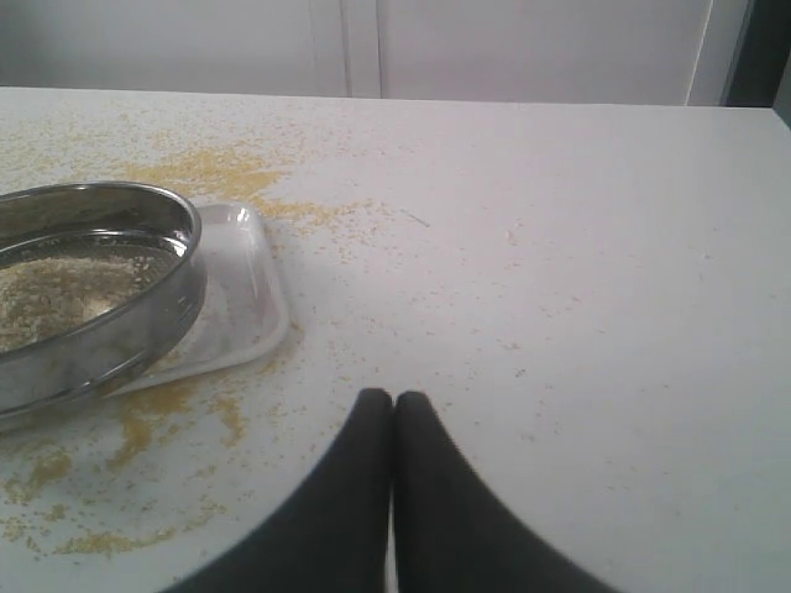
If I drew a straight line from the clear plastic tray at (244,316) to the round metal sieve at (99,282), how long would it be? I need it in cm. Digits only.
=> 11.2
